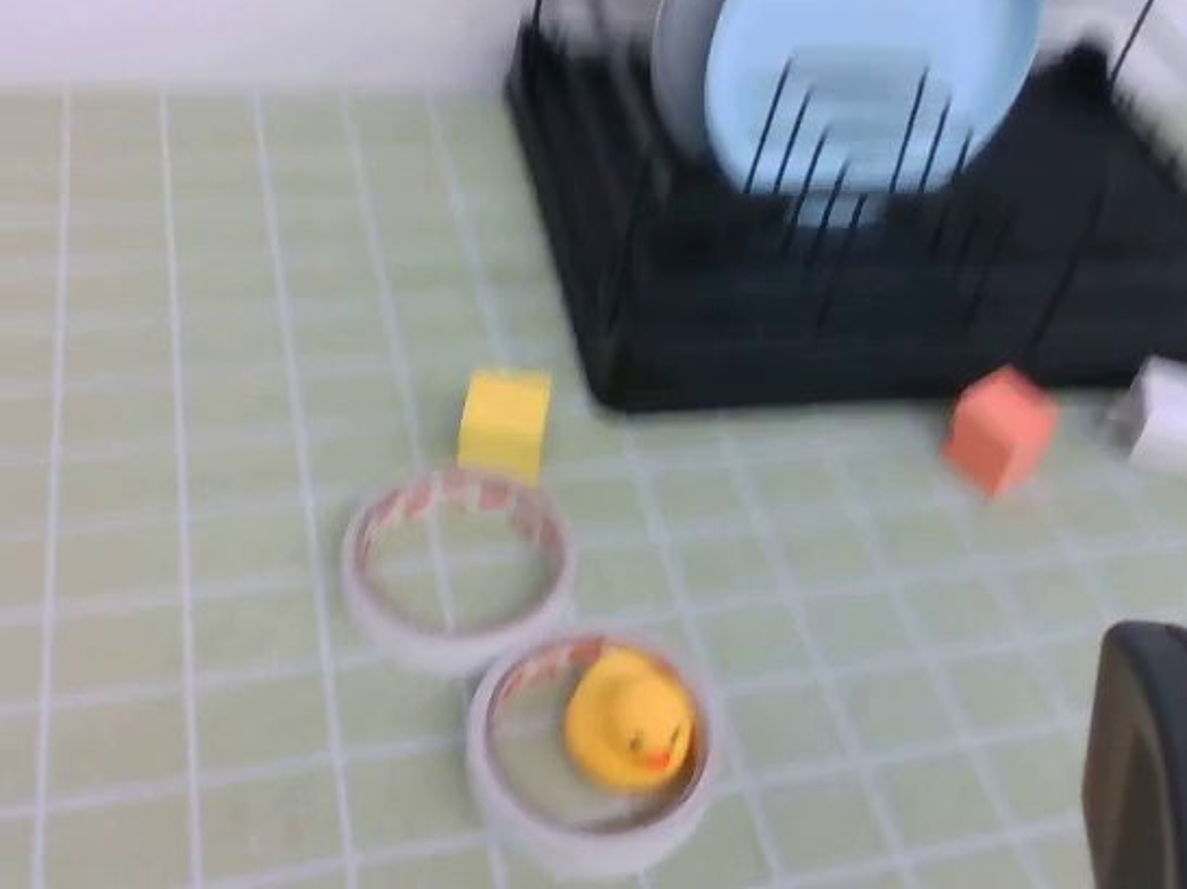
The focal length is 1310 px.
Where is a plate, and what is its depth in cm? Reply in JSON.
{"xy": [870, 42], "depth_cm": 70.1}
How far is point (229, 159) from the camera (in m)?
0.720
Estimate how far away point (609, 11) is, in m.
0.804
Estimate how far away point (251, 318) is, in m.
0.631
